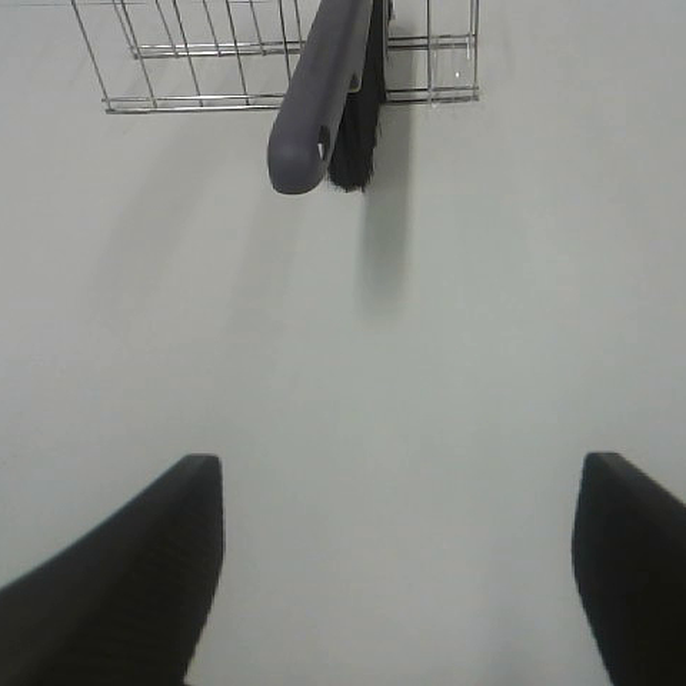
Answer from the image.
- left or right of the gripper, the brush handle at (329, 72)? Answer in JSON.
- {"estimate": "left"}
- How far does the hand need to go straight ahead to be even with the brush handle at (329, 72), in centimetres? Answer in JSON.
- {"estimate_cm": 29.4}
